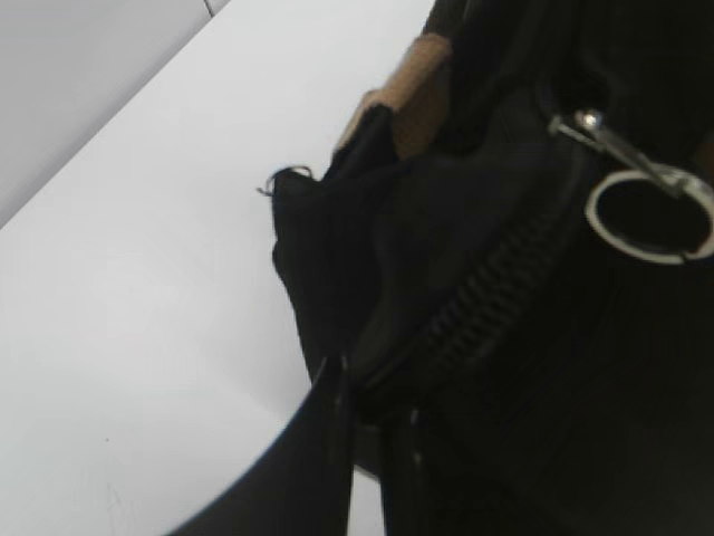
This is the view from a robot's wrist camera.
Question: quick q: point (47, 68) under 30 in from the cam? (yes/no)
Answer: yes

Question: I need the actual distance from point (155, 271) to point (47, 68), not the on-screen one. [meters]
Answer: approx 0.195 m

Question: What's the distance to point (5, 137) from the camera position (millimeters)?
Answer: Close to 408 mm.

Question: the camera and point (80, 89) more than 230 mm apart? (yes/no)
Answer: yes

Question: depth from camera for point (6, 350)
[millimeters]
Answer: I'd estimate 339 mm.

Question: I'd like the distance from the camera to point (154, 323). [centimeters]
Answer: Estimated at 32.5 cm.

